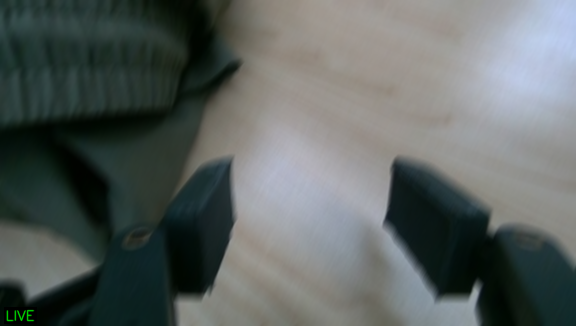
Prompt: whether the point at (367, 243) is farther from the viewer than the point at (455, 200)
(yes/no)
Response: yes

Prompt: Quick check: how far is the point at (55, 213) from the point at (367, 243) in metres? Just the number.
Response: 0.127

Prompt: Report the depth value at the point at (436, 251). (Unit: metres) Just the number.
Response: 0.072

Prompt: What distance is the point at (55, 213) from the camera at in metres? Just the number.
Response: 0.112

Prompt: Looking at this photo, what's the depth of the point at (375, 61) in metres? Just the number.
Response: 0.176

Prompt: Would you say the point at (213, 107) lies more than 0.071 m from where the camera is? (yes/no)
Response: yes

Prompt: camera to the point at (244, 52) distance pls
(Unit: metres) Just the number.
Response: 0.194

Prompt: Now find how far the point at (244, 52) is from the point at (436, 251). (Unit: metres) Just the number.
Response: 0.168

